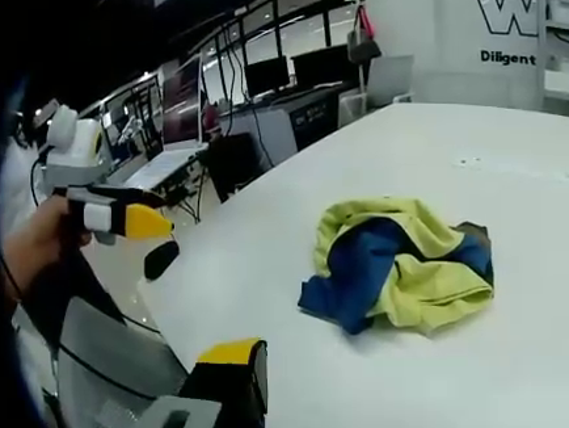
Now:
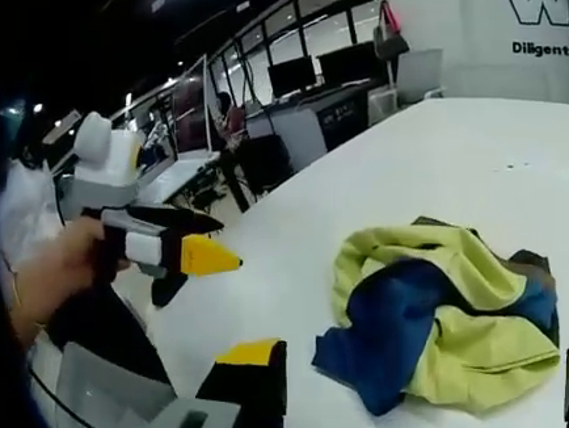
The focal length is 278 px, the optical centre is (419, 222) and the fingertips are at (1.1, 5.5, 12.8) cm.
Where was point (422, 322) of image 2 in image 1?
[384, 259]
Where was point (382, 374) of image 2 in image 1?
[353, 304]
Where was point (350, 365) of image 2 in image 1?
[329, 302]
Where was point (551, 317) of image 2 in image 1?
[486, 265]
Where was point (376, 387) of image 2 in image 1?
[350, 314]
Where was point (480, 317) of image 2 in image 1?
[429, 262]
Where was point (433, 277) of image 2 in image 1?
[394, 231]
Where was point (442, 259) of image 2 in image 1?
[401, 219]
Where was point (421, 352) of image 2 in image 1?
[383, 283]
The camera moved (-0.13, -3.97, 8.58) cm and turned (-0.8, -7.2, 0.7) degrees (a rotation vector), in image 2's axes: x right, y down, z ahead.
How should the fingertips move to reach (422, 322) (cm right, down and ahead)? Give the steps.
Same point in image 1: (384, 259)
Lens distortion: small
Corrected for the turn = (384, 259) rotated by (0.8, 7.2, -0.7) degrees = (420, 255)
Shift in y = 255 - 322 = -67 px
Pixels from centre = 255 - 222 = 33 px
Depth = (focal length * move down - pixels from centre * move ahead) / shift = (278 * (-3.97) - 33 * 8.58) / (-67) = (-1103.66 - 283.14) / (-67) = -1386.8 / (-67) = 20.7 cm
Right of the camera ~ 0.2 cm
Down from the camera ~ 7.8 cm
From the fingertips = (right, down, depth) - fingertips = (0.2, 7.8, 20.7) - (1.1, 5.5, 12.8) = (-0.9, 2.3, 7.9) cm
Between the fingers? no
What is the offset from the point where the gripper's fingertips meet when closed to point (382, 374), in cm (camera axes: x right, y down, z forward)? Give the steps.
Same point in image 1: (353, 304)
Lens distortion: too large to triangulate
Estimated depth ~ 17.9 cm
Right of the camera ~ -2.7 cm
Down from the camera ~ 11.1 cm
From the fingertips = (right, down, depth) - fingertips = (-2.7, 11.1, 17.9) - (1.1, 5.5, 12.8) = (-3.8, 5.6, 5.1) cm
Between the fingers? no
